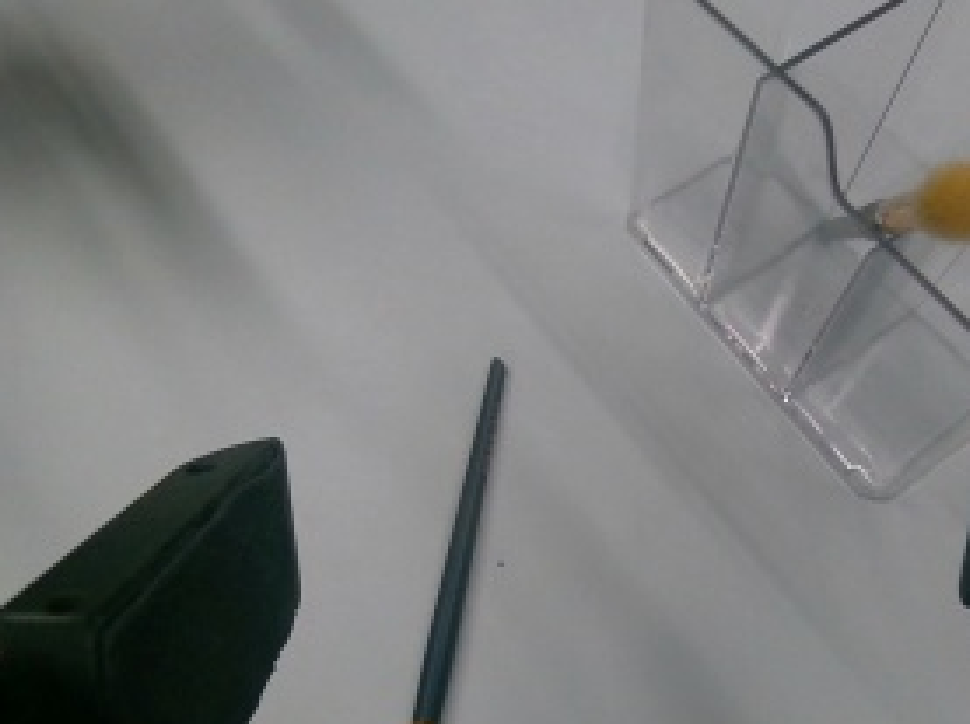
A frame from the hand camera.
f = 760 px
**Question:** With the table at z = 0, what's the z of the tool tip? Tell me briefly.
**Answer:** The fingertips are 4.5 in off the table.

